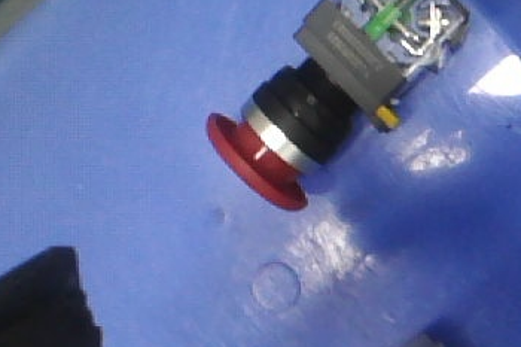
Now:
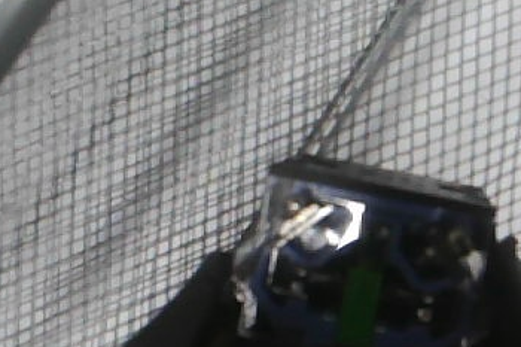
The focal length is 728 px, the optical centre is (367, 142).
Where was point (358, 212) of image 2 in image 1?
moved
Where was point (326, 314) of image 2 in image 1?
moved
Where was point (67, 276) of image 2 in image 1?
out of view
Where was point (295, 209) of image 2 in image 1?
moved
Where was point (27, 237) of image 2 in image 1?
out of view
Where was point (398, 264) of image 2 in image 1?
moved
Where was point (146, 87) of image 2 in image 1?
out of view
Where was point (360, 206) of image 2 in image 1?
moved
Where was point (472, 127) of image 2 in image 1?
out of view
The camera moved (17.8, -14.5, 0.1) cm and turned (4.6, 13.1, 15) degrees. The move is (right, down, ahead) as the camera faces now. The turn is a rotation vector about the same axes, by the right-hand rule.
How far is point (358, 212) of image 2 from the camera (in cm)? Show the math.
Match in image 1: it moved, so can't triangulate
Depth ≈ 10.8 cm
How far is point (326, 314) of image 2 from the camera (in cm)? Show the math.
Match in image 1: it moved, so can't triangulate
Depth ≈ 10.8 cm
